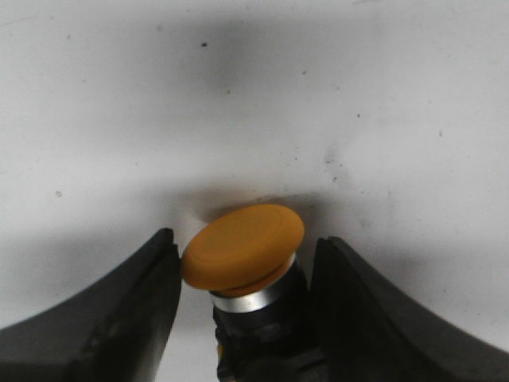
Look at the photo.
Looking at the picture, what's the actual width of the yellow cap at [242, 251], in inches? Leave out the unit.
1.5

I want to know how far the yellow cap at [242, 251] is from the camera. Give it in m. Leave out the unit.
0.111

